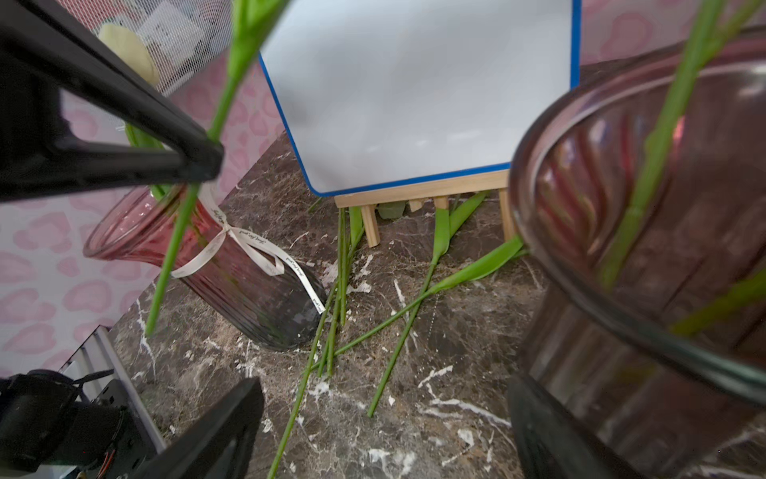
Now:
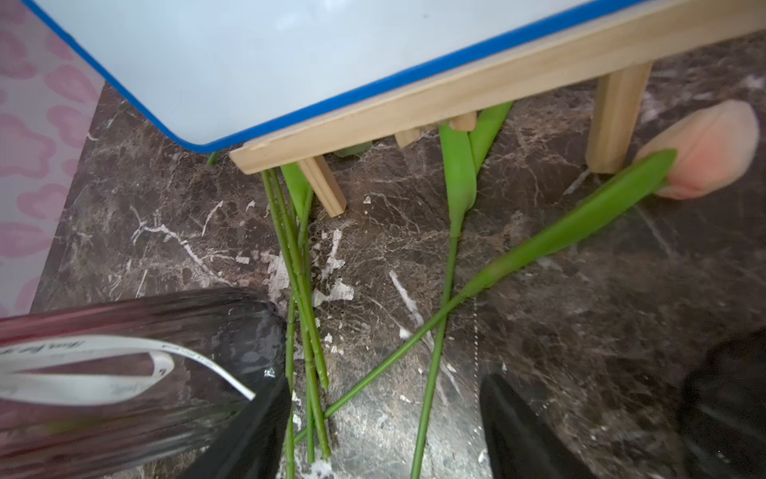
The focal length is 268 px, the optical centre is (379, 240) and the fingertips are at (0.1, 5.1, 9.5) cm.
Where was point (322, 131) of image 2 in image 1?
[379, 193]
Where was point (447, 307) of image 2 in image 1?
[419, 298]
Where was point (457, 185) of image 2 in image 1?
[439, 239]
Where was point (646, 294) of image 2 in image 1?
[524, 305]
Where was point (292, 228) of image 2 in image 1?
[346, 248]
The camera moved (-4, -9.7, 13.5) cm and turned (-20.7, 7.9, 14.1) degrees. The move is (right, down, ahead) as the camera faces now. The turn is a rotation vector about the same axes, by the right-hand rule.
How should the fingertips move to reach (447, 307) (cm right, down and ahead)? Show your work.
In image 1: (419, 298)
Lens distortion: small
With the camera's turn undone = (419, 298) rotated by (20.7, -7.9, -14.1) degrees = (382, 194)
Parallax in y = 194 − 307 = -113 px
Pixels from centre = 194 − 240 = -46 px
Depth = (focal length × move down − pixels from centre × move ahead) / parallax = (268 × (-9.7) − (-46) × 13.5) / (-113) = (-2599.6 − (-621)) / (-113) = -1978.6 / (-113) = 17.5 cm
Right of the camera ≈ 4.4 cm
Down from the camera ≈ 4.1 cm
From the fingertips = (right, down, depth) − fingertips = (4.4, 4.1, 17.5) − (0.1, 5.1, 9.5) = (4.3, -1.0, 8.0) cm
Is that point where the fingertips would close? no
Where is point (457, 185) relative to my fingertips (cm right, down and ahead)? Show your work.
In image 1: (439, 239)
Lens distortion: small
With the camera's turn undone = (439, 239) rotated by (20.7, -7.9, -14.1) degrees = (390, 128)
Parallax in x = 390 − 457 = -67 px
Pixels from centre = 390 − 379 = 11 px
Depth = (focal length × move right − pixels from centre × move ahead) / parallax = (268 × (-4) − 11 × 13.5) / (-67) = (-1072 − 148.5) / (-67) = -1220.5 / (-67) = 18.2 cm
Right of the camera ≈ 5.3 cm
Down from the camera ≈ -3.5 cm
From the fingertips = (right, down, depth) − fingertips = (5.3, -3.5, 18.2) − (0.1, 5.1, 9.5) = (5.2, -8.6, 8.7) cm
Is that point where the fingertips would close? no
